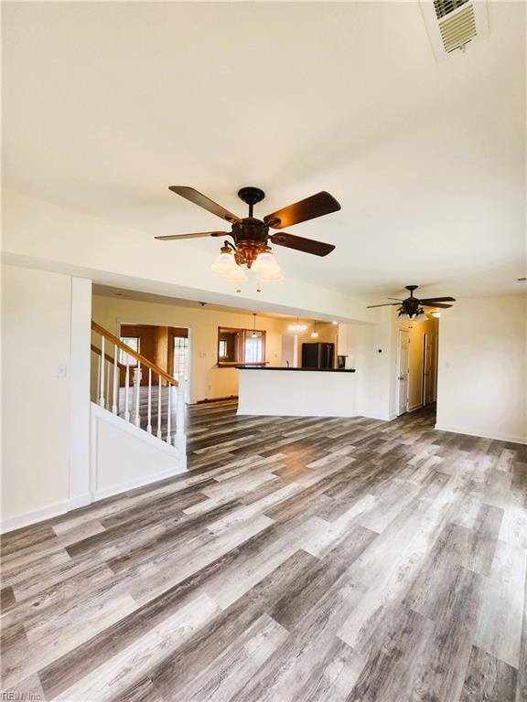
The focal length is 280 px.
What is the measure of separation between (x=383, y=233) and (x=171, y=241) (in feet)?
6.72

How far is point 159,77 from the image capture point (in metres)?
1.14

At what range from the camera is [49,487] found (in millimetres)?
2549

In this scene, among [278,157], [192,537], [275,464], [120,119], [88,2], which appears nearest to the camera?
[88,2]

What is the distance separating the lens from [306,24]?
3.09 ft

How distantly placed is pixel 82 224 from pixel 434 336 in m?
9.08

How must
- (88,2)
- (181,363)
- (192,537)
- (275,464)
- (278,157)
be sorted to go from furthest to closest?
(181,363), (275,464), (192,537), (278,157), (88,2)

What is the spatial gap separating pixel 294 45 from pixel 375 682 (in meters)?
2.67

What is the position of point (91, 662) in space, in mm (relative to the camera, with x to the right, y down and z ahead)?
(-828, 1504, 1362)

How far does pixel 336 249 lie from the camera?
9.75 ft

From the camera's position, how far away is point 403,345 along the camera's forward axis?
22.3 ft

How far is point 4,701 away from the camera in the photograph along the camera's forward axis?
121 centimetres

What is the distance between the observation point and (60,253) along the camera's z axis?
2232 mm

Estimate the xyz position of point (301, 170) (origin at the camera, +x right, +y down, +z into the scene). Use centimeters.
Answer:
(23, -109, 171)

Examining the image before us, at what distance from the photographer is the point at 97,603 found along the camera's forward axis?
168cm

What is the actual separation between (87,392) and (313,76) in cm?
294

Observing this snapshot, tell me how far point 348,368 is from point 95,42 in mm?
6647

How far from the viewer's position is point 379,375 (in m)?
6.38

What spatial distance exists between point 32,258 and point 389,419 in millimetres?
6475

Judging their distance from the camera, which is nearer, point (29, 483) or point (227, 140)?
point (227, 140)

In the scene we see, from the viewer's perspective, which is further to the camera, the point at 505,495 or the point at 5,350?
the point at 505,495

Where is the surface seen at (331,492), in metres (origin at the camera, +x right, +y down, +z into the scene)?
(0.73, 1.50, 3.00)
